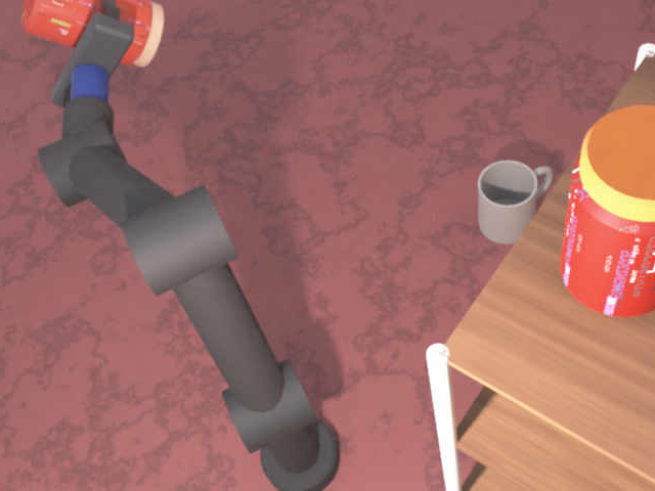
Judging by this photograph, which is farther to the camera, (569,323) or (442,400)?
(442,400)

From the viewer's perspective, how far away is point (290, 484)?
3.063 ft

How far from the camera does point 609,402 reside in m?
0.400

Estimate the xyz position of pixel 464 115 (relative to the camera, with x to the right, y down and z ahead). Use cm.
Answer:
(20.6, -19.7, 122.7)

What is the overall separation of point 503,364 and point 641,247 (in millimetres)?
98

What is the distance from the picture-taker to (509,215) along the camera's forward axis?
103.8cm

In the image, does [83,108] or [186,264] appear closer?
[186,264]

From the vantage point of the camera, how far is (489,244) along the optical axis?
43.27 inches

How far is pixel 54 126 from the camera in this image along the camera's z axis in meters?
1.355

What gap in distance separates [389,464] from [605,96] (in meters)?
0.635

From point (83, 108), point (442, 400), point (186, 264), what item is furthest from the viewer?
point (83, 108)

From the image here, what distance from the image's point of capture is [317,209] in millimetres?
1178

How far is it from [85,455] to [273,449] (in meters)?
0.297

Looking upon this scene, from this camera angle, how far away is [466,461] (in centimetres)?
94.9

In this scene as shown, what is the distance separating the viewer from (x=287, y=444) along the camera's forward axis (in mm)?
859

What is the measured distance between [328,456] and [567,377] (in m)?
0.574

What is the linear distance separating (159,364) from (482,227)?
46.9cm

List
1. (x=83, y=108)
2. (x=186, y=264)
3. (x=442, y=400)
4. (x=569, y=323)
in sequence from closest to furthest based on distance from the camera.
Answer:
(x=569, y=323) < (x=442, y=400) < (x=186, y=264) < (x=83, y=108)

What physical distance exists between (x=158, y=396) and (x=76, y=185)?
1.110ft

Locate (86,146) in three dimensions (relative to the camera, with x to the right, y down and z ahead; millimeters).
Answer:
(-249, -102, 853)

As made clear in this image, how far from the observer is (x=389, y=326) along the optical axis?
1.058 meters

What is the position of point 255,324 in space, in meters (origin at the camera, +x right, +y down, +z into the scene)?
(-0.066, 0.073, 0.753)
